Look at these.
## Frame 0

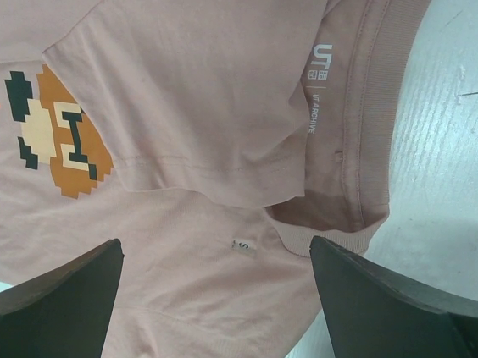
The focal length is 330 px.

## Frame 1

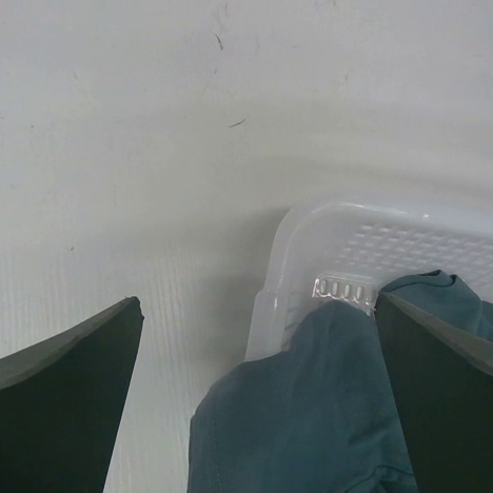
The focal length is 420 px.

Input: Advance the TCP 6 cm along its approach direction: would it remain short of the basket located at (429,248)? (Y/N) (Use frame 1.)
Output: Y.
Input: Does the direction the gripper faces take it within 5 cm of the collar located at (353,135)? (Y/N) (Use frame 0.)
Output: N.
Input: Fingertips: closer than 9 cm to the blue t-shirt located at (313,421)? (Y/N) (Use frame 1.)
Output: N.
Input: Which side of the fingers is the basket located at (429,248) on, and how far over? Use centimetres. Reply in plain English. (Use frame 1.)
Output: Around 10.4 cm right.
